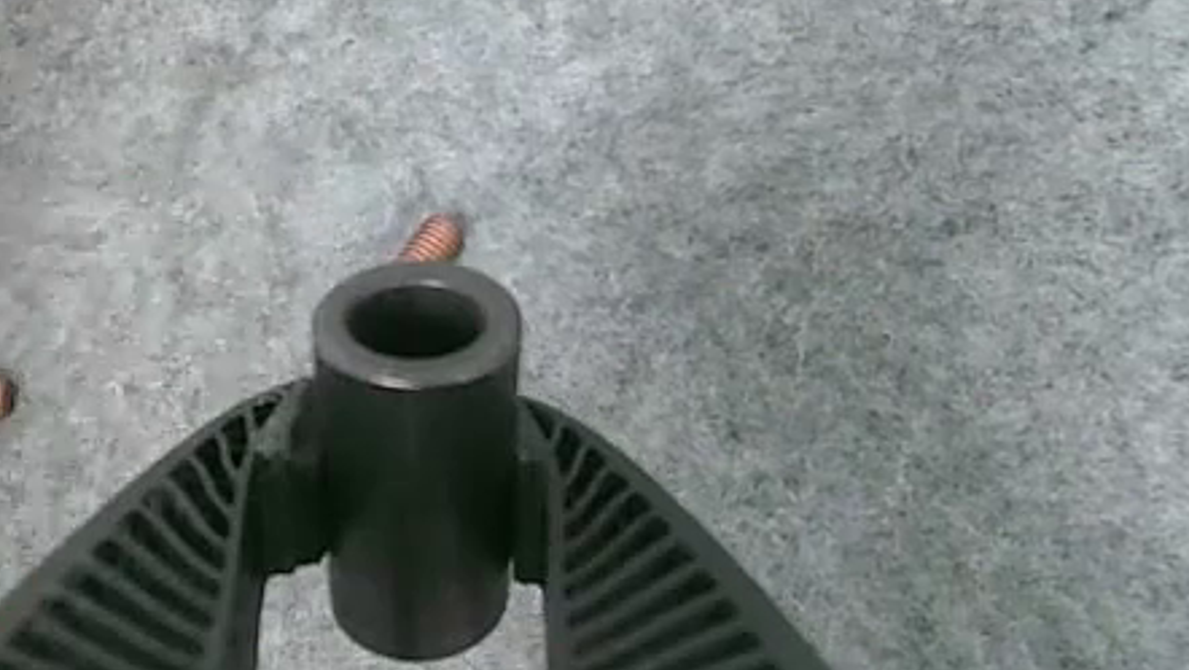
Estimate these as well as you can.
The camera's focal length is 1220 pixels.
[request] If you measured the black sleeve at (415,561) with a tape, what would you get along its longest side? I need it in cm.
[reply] 4.1 centimetres
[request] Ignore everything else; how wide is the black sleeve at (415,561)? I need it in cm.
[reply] 2.5 centimetres
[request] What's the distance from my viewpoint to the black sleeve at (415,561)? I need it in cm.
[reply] 12.0 centimetres
